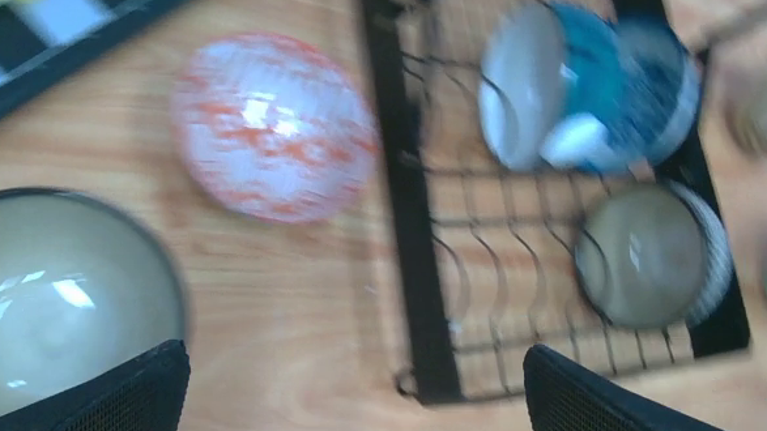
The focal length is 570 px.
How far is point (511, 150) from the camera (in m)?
0.409
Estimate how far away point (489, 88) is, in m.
0.436
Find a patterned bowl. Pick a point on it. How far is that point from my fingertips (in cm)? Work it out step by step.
Where the fingertips would meet: pixel (353, 351), depth: about 14.9 cm
Patterned bowl: pixel (275, 131), depth: about 34.4 cm
Forward = object depth - fingertip depth = 34.4 - 14.9 = 19.5 cm
Right of the fingertips: about -4.9 cm
Down from the fingertips: about -11.0 cm
Distance = sqrt(forward^2 + right^2 + down^2) = sqrt(19.5^2 + (-4.9)^2 + (-11.0)^2) = 22.9 cm
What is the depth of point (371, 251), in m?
0.395
